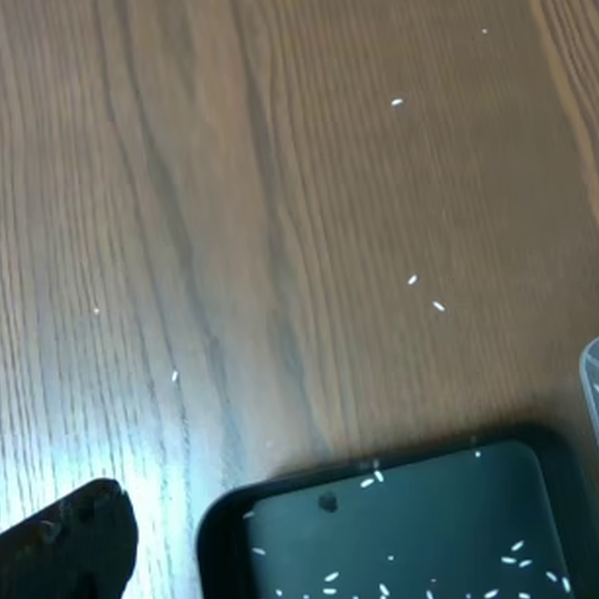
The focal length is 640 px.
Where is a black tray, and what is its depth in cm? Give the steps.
Location: (359, 549)
Edges: (198, 546), (593, 530)
Apparent size = √((593 - 198)² + (546 - 530)²) = 395 px
Real size ≈ 20.5 cm
Distance from the camera = focal length × real size / apparent size = 640 × 20.5 / 395 = 33.2 cm
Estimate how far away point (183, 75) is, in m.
0.379
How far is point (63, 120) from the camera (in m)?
0.368
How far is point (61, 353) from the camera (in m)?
0.339
